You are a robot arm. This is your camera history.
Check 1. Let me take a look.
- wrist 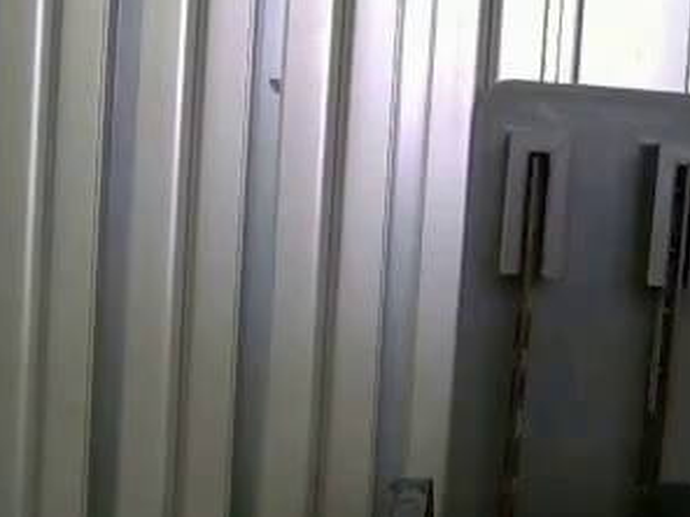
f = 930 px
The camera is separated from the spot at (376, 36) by 0.24 m.
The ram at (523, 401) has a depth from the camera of 0.24 m.
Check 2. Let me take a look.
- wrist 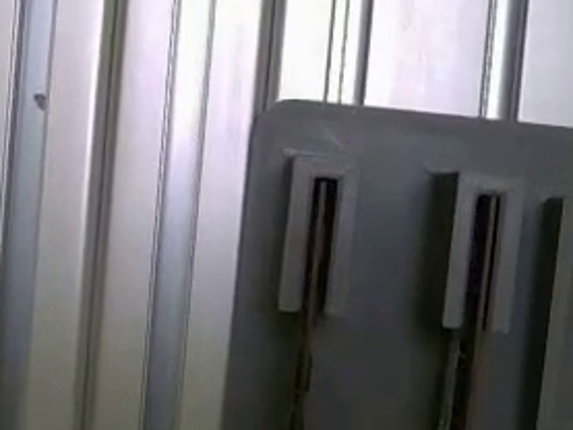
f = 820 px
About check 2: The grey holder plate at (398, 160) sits 0.20 m from the camera.
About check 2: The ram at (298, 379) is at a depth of 0.20 m.
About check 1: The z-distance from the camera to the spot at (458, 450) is 0.24 m.
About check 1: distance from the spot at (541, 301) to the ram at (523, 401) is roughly 0.03 m
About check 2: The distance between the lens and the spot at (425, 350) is 0.20 m.
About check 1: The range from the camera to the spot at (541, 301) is 0.24 m.
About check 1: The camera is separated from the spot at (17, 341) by 0.26 m.
